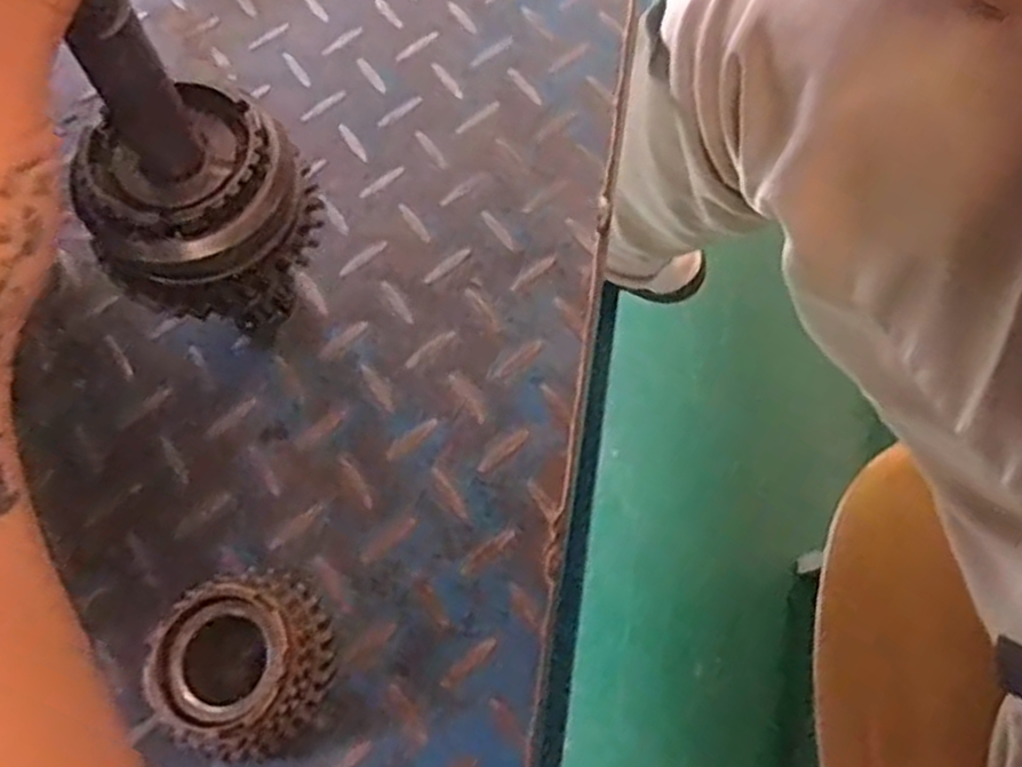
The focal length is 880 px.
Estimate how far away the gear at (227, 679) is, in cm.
31.3
